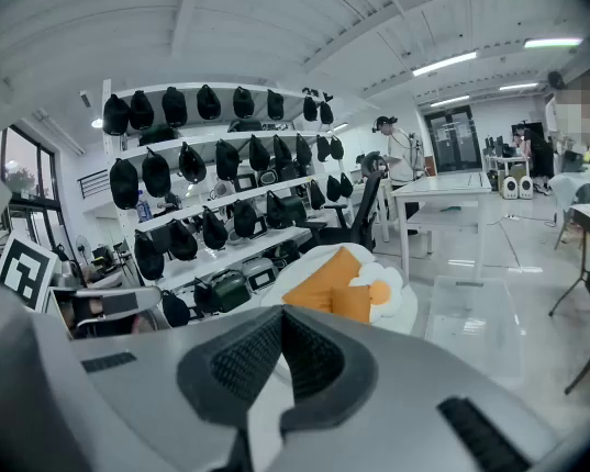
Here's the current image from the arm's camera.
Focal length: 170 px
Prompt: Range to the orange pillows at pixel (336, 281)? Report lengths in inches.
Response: 37.5 inches

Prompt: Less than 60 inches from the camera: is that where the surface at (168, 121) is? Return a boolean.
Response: true

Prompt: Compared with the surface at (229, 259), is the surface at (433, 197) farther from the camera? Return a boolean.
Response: false

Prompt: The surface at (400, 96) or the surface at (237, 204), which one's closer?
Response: the surface at (237, 204)

